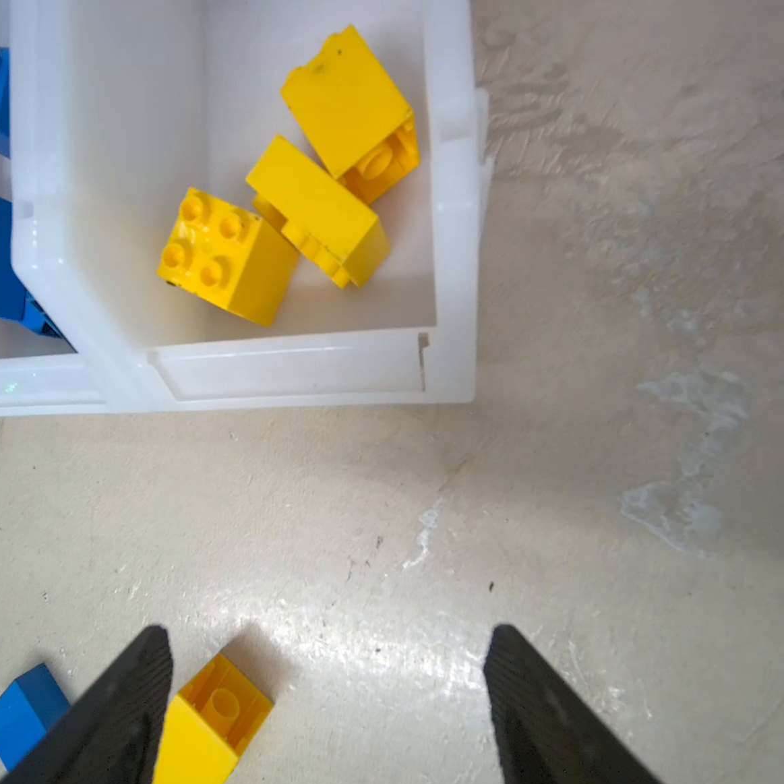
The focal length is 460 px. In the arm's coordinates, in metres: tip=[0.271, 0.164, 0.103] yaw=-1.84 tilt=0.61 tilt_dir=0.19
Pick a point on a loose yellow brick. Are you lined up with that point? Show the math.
Loose yellow brick: pixel (210, 722)
Going straight down, the gripper lands at: (392, 550)
Offset right in the picture ≈ -0.063 m
Offset up in the picture ≈ -0.056 m
Picture right, in the arm's axes = (cos(yaw), sin(yaw)) = (cos(-1.84), sin(-1.84)) = (-0.266, -0.964)
Picture up, in the arm's axes = (-sin(yaw), cos(yaw)) = (0.964, -0.266)
Move = offset right · picture right + offset up · picture up = -0.063 · (-0.266, -0.964) + (-0.056) · (0.964, -0.266) = (-0.037, 0.076) m
New position = tip + move = (0.271, 0.164) + (-0.037, 0.076) = (0.234, 0.240) m
Length of the move = √((-0.037)² + 0.076²) = 0.085 m
Lined up (within 0.02 m)? 0.085 ≥ 0.02, so no
